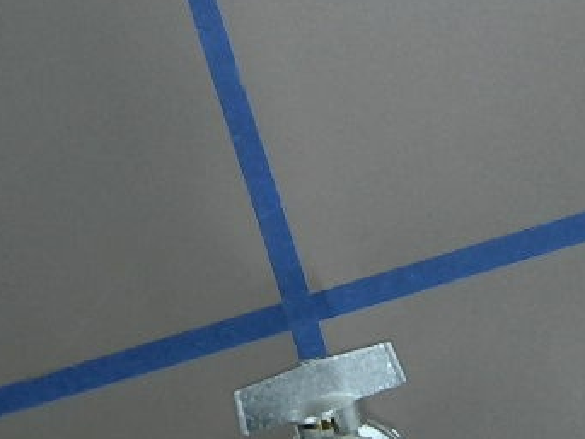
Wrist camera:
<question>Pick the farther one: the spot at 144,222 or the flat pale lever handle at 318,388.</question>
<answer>spot at 144,222</answer>
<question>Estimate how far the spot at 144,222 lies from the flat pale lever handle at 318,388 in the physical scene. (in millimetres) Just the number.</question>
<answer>92</answer>
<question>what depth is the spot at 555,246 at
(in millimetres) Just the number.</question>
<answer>274</answer>
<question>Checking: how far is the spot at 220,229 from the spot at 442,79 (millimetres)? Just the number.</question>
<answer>95</answer>
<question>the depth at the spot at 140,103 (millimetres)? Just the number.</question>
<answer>284</answer>
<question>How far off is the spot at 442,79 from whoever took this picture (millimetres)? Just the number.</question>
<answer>277</answer>
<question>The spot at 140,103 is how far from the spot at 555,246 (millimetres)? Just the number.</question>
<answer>155</answer>
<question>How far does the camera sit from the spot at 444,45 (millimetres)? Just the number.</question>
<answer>277</answer>
